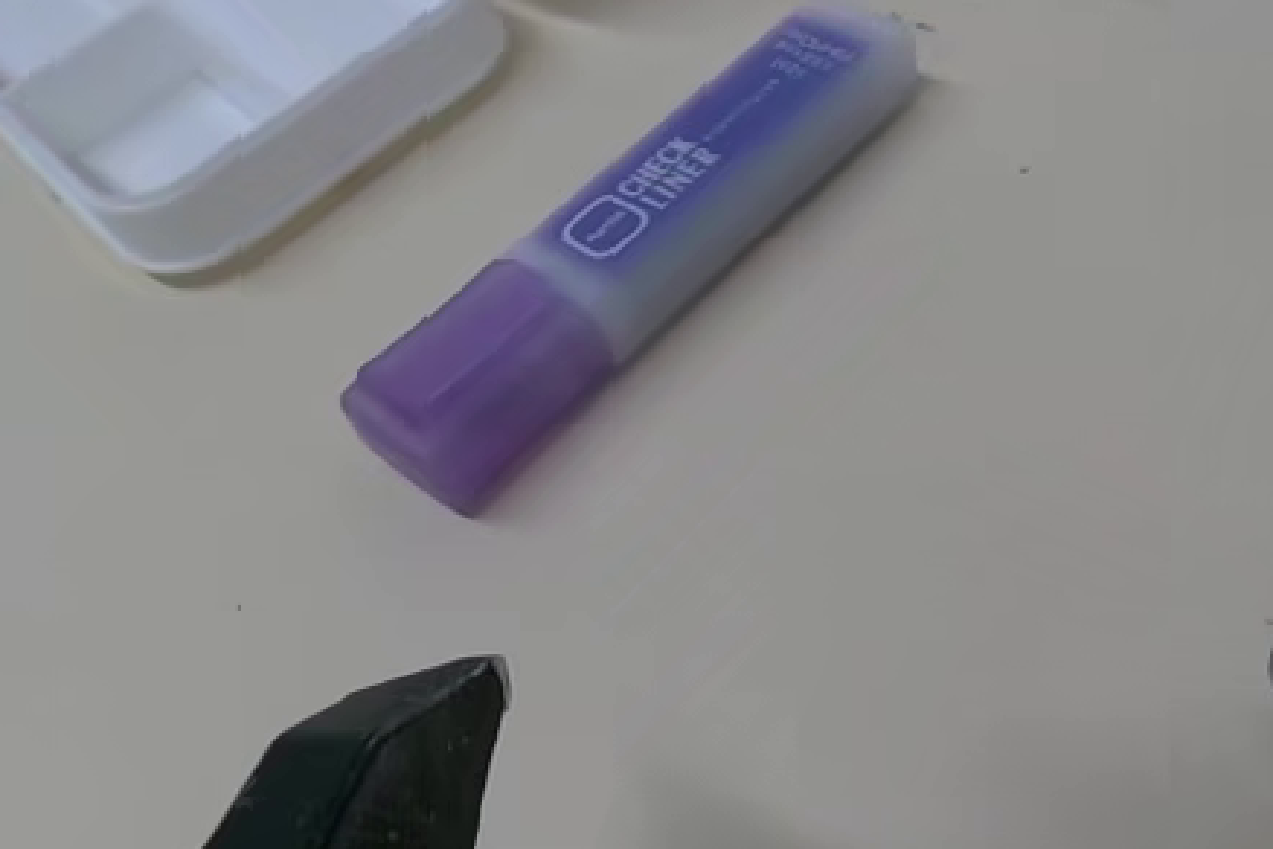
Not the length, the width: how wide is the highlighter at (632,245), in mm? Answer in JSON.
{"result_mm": 25}
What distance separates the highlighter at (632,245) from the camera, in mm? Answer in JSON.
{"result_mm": 175}
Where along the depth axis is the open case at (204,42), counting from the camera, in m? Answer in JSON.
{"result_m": 0.232}
